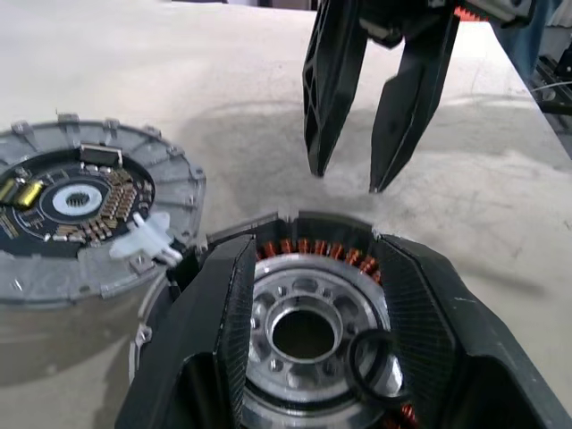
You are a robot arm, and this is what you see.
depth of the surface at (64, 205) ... 12cm
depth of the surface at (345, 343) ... 11cm
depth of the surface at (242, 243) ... 11cm
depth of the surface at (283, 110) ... 26cm
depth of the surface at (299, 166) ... 20cm
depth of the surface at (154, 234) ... 11cm
